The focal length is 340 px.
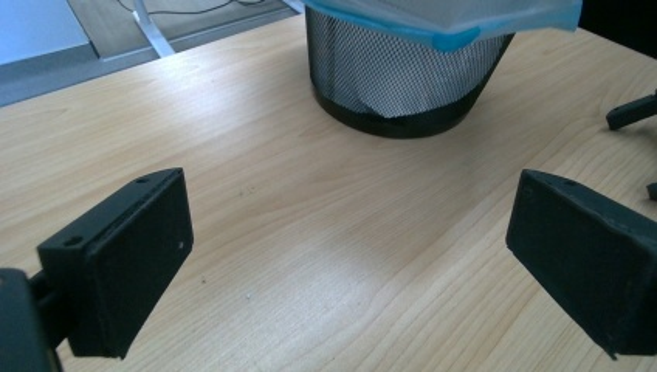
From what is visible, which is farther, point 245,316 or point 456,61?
point 456,61

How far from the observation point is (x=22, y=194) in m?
0.279

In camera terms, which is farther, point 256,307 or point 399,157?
point 399,157

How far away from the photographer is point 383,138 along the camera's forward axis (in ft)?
1.105

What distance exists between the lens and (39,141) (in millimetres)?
316

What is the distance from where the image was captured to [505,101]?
1.260ft

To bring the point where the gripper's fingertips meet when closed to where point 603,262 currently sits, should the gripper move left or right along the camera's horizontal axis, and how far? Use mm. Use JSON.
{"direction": "right", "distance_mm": 46}

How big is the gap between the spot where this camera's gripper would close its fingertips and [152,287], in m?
0.064

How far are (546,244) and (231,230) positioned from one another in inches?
8.86

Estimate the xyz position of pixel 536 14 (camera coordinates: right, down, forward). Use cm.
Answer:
(14.4, -11.8, 23.0)

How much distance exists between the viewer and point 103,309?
61 millimetres

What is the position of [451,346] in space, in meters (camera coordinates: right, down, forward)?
(0.081, 0.105, 0.219)

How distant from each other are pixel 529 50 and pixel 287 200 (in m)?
0.406

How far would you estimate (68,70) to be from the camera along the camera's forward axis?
4.689 ft

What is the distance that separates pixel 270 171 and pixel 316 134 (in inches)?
2.56

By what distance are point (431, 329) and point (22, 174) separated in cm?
35.9

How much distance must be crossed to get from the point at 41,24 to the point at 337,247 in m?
1.715

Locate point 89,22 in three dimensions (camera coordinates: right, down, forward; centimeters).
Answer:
(-120.0, -82.1, 167.1)

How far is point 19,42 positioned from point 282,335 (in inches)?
68.69

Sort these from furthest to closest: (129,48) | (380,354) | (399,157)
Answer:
(129,48) → (399,157) → (380,354)

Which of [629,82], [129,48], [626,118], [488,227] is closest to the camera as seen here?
[488,227]

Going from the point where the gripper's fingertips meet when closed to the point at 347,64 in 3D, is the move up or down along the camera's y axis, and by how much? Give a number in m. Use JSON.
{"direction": "up", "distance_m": 0.115}

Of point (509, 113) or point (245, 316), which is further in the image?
point (509, 113)

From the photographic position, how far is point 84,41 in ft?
4.655

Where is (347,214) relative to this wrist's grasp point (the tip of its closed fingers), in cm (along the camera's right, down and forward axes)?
(0.6, 1.6, 16.6)

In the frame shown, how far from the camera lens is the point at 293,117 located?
351 mm

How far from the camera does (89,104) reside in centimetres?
35.0
